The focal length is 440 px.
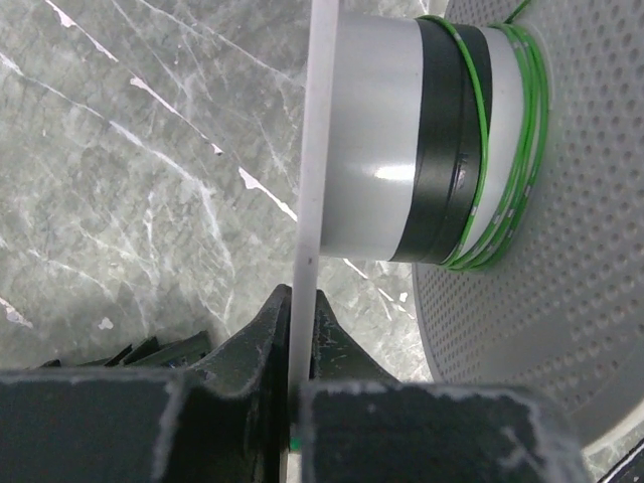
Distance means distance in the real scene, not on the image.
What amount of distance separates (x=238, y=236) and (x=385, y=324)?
148 mm

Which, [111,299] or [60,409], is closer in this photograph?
[60,409]

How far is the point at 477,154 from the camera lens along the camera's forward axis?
0.384ft

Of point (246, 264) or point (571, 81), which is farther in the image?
point (246, 264)

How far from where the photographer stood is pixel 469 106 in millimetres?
116

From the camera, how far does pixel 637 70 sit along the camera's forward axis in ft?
0.302

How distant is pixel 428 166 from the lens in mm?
116

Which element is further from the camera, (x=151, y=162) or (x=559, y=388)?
(x=151, y=162)

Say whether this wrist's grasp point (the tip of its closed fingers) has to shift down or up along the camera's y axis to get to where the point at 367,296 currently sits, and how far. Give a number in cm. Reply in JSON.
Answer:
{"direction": "down", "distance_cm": 2.9}

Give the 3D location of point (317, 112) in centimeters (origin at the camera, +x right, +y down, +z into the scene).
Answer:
(-0.1, -2.1, 7.1)

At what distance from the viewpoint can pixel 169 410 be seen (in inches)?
1.31

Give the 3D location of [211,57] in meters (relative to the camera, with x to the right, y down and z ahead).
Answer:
(-0.089, -0.149, 0.352)

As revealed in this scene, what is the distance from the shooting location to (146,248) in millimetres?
370

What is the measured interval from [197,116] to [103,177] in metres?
0.095

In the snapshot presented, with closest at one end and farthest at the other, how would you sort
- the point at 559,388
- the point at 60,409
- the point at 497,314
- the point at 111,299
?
the point at 60,409 < the point at 559,388 < the point at 497,314 < the point at 111,299

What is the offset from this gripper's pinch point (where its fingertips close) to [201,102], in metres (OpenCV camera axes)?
(-0.092, -0.133, 0.207)

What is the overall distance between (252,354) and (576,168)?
0.091 meters

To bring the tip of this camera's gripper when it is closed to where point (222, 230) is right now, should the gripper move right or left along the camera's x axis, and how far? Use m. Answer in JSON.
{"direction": "left", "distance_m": 0.077}

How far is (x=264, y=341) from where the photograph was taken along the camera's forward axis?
0.094 m

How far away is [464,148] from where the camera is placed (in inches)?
4.57

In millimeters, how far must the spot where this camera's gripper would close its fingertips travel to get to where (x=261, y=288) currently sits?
231

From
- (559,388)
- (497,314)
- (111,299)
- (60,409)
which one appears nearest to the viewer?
(60,409)

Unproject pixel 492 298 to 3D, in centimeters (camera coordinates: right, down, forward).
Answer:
(5.5, 1.8, 14.0)

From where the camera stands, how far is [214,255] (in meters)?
0.371

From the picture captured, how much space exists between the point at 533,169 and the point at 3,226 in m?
0.412

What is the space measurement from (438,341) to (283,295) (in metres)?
0.074

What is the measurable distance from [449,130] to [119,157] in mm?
321
